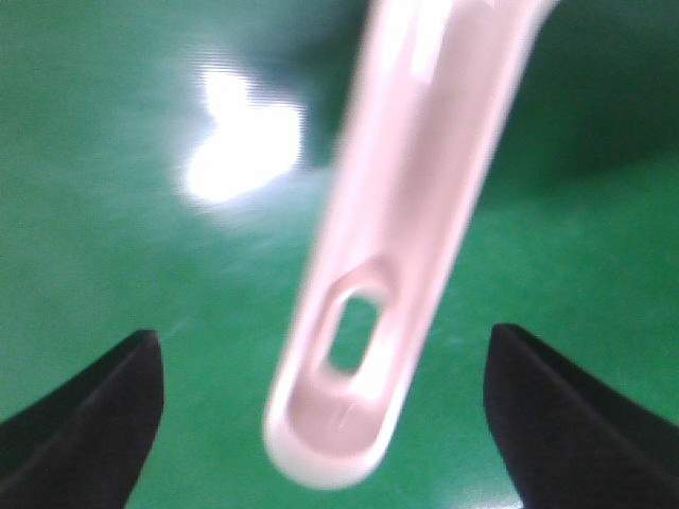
**The surface at (x=34, y=20) is how far from the camera? A rough figure will do.**
Looks like 207 millimeters.

**What's the difference between how far the surface at (x=150, y=256) is and how far the surface at (x=480, y=109) is from the camera? A rough figure will do.**
54 millimeters more distance.

**Can you tell me which is farther away, the surface at (x=557, y=484) or the surface at (x=67, y=345)?**
The surface at (x=67, y=345) is the farther one.

**The surface at (x=594, y=164) or the surface at (x=202, y=431), farther from camera?**
The farther one is the surface at (x=202, y=431).

